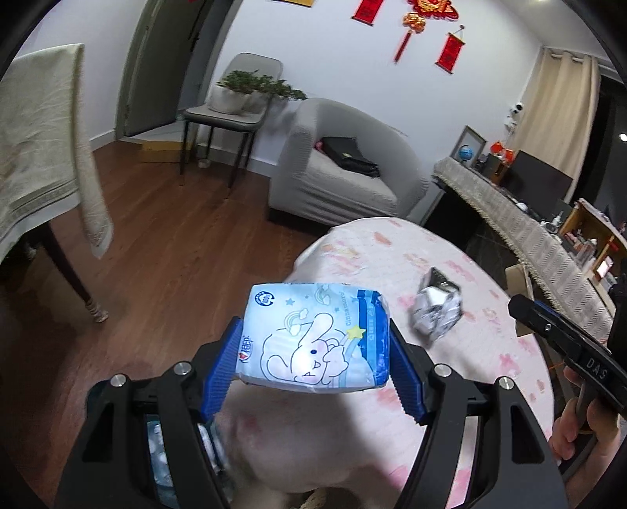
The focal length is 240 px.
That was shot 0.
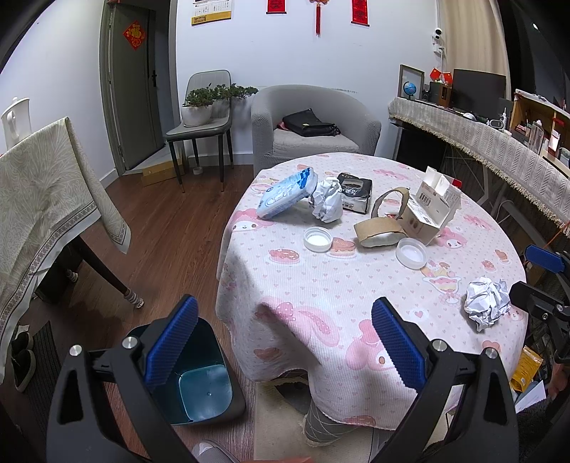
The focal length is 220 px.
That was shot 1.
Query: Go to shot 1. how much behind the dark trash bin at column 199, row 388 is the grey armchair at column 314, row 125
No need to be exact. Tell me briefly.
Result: 686 millimetres farther.
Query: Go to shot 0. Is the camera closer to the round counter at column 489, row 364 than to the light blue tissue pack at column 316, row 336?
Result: no
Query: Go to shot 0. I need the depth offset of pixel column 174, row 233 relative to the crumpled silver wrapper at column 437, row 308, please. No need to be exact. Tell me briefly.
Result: 713 millimetres, approximately.
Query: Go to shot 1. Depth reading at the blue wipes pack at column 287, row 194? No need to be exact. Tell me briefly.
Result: Maybe 236 millimetres.
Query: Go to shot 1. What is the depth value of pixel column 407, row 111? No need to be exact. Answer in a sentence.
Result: It's 1203 millimetres away.
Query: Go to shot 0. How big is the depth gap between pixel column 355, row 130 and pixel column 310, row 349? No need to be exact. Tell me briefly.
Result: Around 1215 millimetres deeper.
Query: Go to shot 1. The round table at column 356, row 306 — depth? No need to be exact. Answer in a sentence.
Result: The camera is 171 millimetres from the round table at column 356, row 306.
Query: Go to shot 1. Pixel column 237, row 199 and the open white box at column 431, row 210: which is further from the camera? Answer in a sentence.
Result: Pixel column 237, row 199 is more distant.
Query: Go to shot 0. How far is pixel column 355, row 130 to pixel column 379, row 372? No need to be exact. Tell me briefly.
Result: Best guess: 1508 millimetres.
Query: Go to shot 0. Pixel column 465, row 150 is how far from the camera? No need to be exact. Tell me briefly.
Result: About 1337 millimetres.
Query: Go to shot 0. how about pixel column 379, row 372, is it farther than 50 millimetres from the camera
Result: yes
